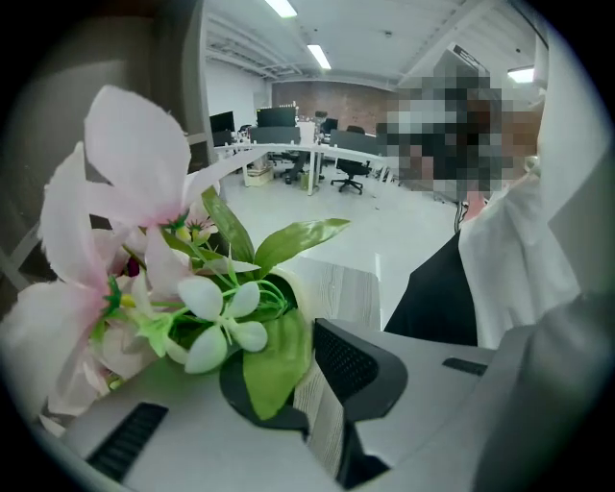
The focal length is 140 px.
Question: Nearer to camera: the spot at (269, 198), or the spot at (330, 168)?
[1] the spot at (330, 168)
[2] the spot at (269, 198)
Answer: [2]

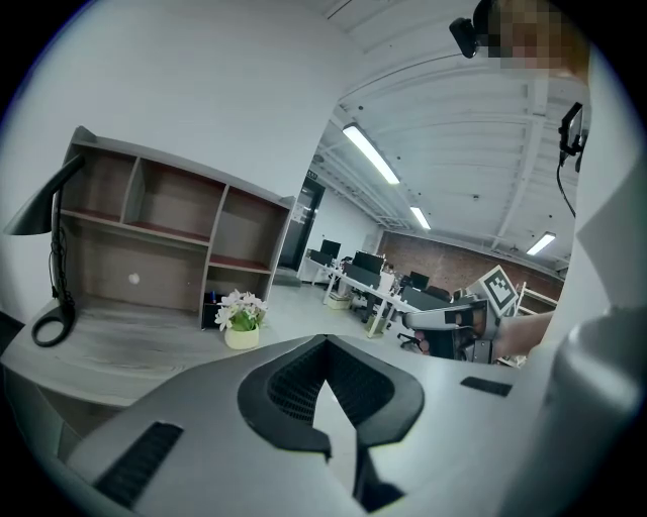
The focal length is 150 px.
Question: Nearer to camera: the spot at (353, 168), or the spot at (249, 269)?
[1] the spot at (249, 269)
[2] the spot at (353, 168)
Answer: [1]

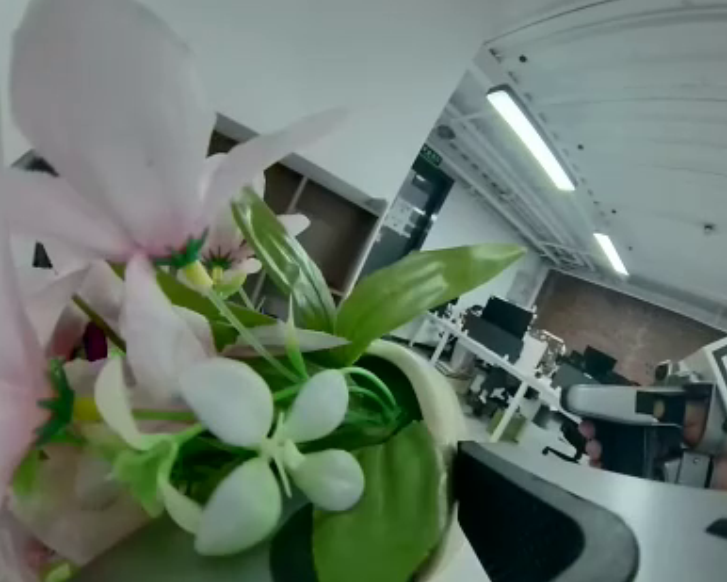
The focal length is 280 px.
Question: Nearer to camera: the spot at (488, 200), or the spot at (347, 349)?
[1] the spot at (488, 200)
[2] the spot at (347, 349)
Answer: [2]

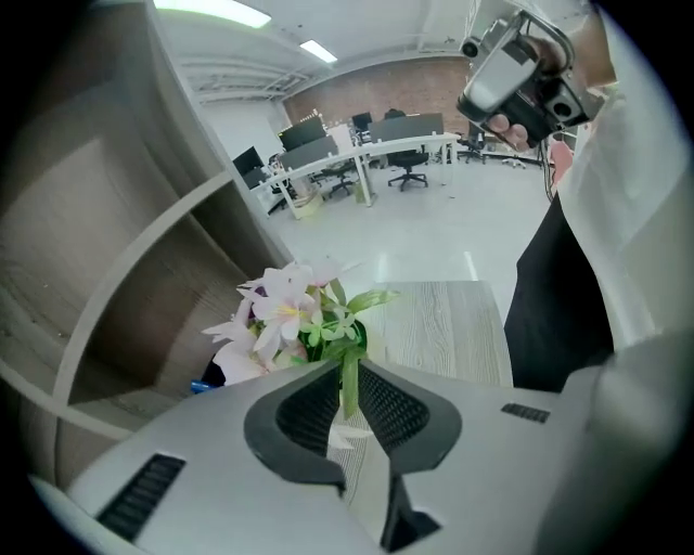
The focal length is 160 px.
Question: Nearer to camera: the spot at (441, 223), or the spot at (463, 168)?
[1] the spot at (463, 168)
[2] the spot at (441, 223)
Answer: [2]

